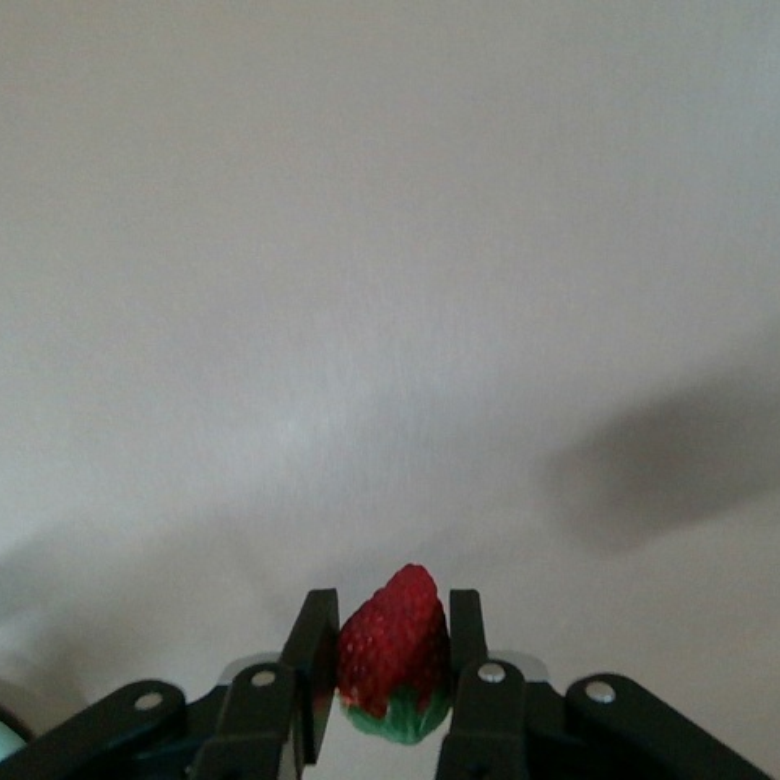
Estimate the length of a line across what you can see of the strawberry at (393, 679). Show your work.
Physical span ≈ 3.6 cm
Endpoints: (393, 577), (393, 740)
Apparent span = 740 − 577 = 163 px
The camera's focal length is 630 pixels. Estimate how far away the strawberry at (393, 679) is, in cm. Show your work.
Depth = focal length × physical span ÷ apparent span = 630 × 3.6 ÷ 163 = 13.9 cm
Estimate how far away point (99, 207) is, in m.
0.276
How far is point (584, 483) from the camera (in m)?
0.220
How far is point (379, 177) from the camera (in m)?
0.227
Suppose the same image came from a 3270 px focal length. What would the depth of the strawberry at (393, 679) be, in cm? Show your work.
Depth = focal length × physical span ÷ apparent span = 3270 × 3.6 ÷ 163 = 72.2 cm
